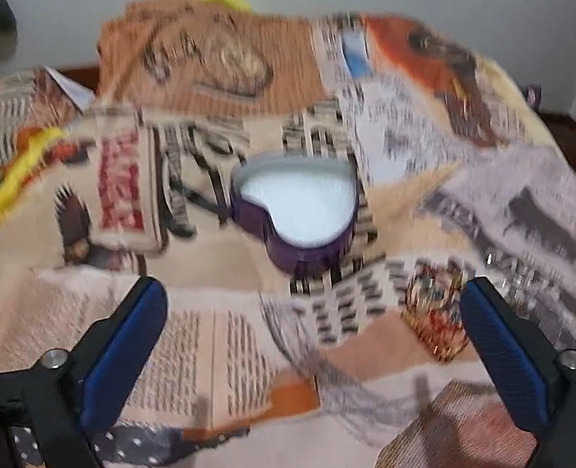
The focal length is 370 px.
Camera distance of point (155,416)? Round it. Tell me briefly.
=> Depth: 17 centimetres.
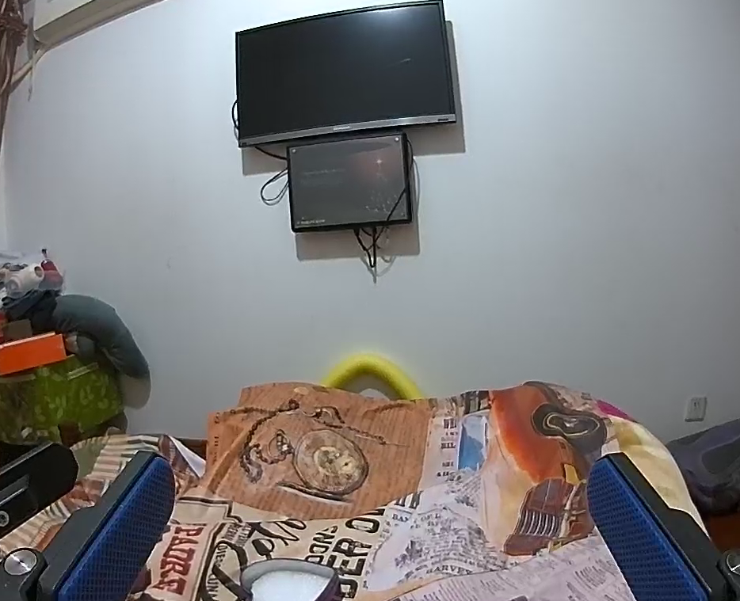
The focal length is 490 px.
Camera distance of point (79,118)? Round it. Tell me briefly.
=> Depth: 176 centimetres.
